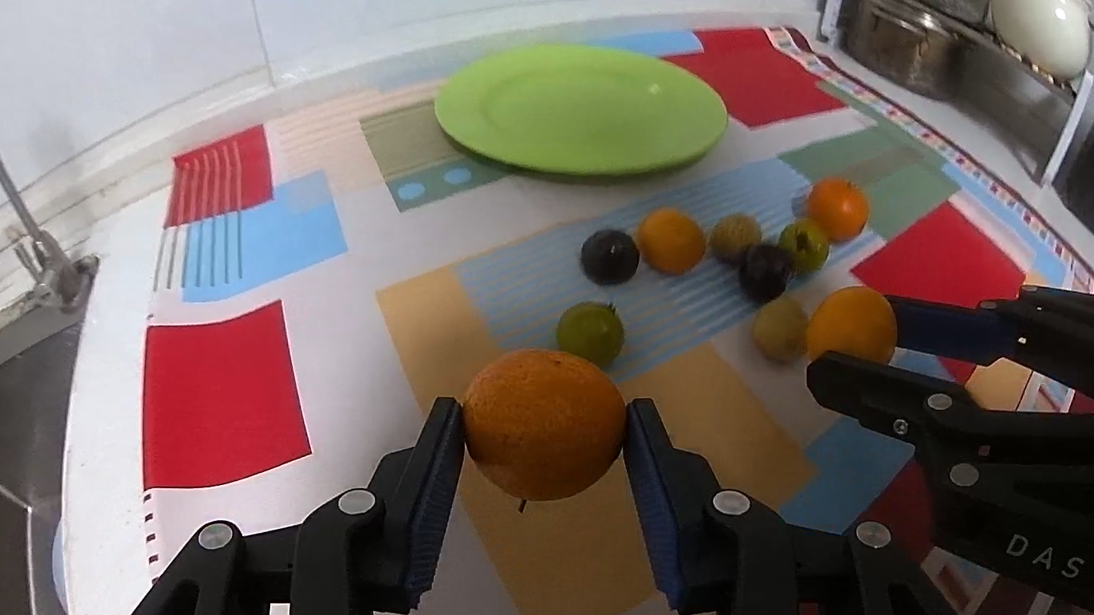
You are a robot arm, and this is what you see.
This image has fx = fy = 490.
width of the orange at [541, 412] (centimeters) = 3.7
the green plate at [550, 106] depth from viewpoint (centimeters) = 36.0
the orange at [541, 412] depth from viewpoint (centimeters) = 10.3
